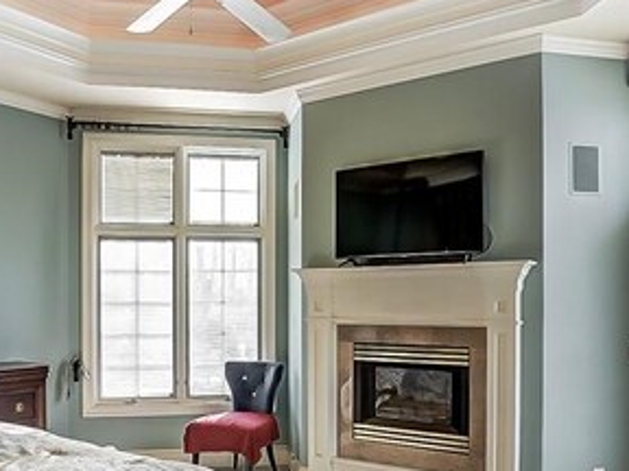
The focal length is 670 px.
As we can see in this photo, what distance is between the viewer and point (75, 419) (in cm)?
538

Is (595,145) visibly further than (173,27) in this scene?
No

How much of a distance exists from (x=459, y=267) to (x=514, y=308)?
1.40 feet

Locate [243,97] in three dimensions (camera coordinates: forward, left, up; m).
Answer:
(5.37, 0.54, 1.04)

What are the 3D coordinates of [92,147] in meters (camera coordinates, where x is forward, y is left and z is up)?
(5.69, 1.82, 0.70)

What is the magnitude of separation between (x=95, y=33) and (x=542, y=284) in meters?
3.56

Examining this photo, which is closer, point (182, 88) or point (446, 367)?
point (446, 367)

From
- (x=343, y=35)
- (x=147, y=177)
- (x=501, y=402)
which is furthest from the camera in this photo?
(x=147, y=177)

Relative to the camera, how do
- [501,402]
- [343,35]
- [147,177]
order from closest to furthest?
[501,402] < [343,35] < [147,177]

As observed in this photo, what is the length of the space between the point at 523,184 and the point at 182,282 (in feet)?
9.63

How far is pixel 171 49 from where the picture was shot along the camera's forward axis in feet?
16.9

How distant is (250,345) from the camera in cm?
575

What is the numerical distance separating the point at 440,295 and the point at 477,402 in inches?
28.4

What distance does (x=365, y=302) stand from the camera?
4632 mm

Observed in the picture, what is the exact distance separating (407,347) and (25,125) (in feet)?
11.2

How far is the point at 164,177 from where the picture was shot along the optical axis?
5.82 m

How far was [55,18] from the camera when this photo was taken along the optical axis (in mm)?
4836

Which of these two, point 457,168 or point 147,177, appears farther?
point 147,177

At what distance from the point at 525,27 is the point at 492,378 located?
6.85ft

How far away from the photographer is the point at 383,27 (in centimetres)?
463

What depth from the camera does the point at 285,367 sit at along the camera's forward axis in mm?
5585

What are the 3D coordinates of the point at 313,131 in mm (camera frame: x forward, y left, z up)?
(5147, 6, 749)

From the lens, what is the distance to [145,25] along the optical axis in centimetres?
373
